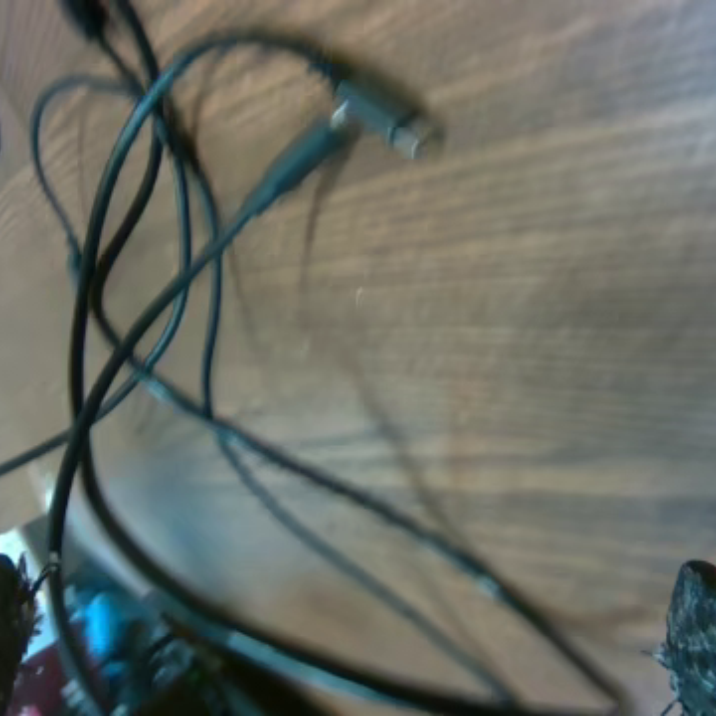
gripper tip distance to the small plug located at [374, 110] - 118 millimeters
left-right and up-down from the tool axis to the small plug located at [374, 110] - 4 millimeters right / 60 millimeters up
